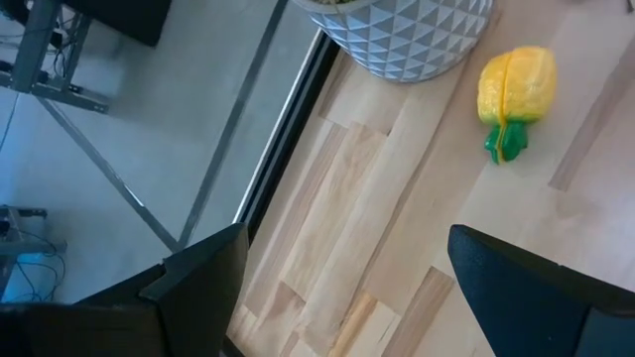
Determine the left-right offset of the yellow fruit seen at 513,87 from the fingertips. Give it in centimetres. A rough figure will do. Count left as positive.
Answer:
-12
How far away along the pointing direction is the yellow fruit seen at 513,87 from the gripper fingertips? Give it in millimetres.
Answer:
128
